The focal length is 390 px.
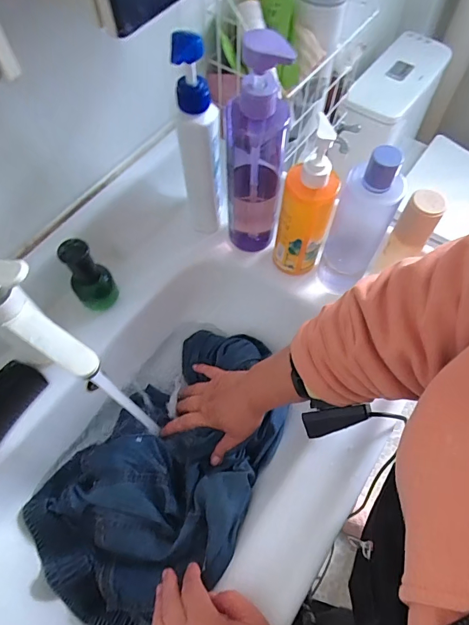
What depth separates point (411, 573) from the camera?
0.212 meters

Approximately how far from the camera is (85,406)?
52.3 centimetres

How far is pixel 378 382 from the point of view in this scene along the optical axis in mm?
338

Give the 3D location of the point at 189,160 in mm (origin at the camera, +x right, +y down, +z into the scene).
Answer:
(-54, -185, 493)

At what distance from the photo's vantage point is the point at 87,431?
0.548 m

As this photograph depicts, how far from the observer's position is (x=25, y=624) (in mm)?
395

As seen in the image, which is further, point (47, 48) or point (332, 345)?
point (47, 48)

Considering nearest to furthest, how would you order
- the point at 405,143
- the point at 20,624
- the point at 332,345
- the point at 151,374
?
the point at 332,345 < the point at 20,624 < the point at 151,374 < the point at 405,143

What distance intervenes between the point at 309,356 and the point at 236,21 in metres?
0.442

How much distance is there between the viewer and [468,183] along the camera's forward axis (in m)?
1.170

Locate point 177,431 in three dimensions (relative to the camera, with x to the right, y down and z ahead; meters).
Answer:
(-0.077, 0.162, 0.520)

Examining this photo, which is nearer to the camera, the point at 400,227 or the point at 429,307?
the point at 429,307

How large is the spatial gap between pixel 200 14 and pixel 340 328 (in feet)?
1.577

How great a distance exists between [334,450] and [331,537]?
91 mm

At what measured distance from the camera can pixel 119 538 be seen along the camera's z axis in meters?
0.422

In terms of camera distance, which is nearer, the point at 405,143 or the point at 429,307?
the point at 429,307

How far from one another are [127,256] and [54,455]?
28.9cm

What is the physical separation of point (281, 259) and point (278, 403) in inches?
8.27

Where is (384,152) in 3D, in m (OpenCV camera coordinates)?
(0.145, -0.154, 0.379)

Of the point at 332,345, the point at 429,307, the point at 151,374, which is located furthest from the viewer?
the point at 151,374

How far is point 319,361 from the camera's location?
1.215ft

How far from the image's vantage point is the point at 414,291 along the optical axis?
0.941 feet

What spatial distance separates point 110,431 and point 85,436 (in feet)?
0.120
